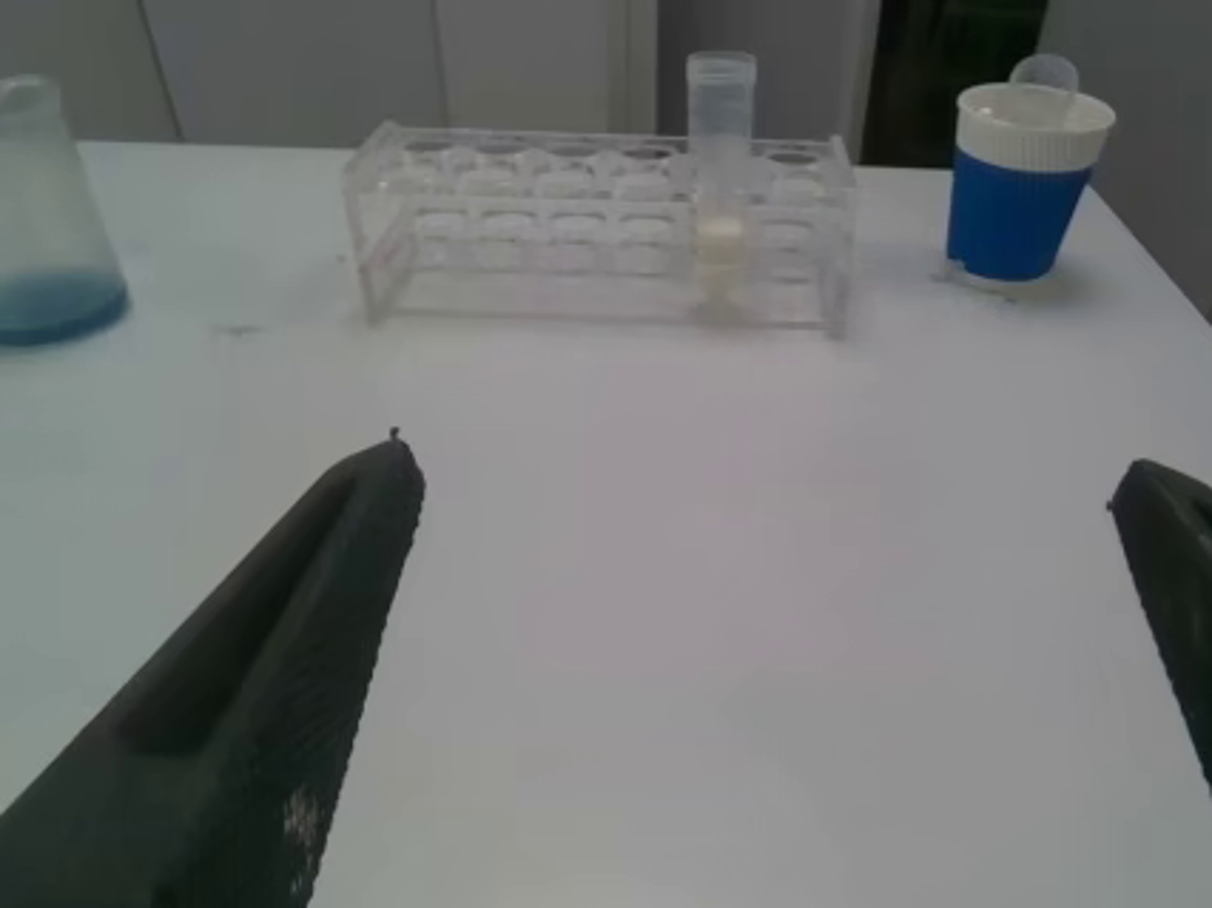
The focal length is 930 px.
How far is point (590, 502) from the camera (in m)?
0.357
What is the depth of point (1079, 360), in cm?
44.7
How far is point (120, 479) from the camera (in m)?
0.360
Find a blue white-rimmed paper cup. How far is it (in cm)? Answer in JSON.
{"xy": [1022, 166], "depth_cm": 45.5}
